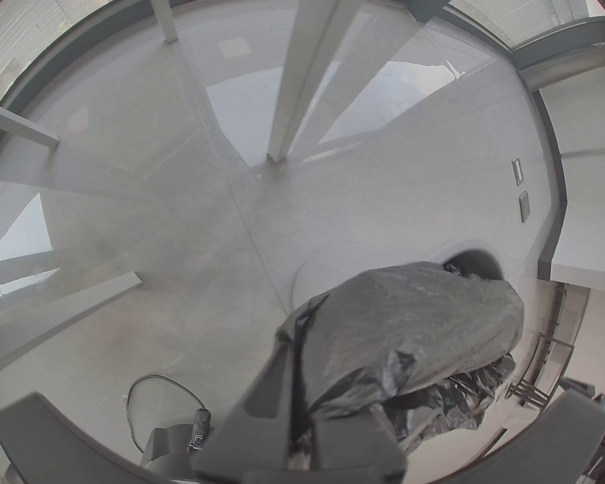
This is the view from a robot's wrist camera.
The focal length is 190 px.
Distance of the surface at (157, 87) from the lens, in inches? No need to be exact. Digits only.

9

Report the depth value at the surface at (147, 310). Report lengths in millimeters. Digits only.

270

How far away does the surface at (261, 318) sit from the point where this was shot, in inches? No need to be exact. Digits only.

13

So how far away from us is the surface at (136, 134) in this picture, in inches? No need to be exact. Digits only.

10

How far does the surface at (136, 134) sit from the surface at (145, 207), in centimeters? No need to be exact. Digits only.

14

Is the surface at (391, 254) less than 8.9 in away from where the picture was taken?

No.

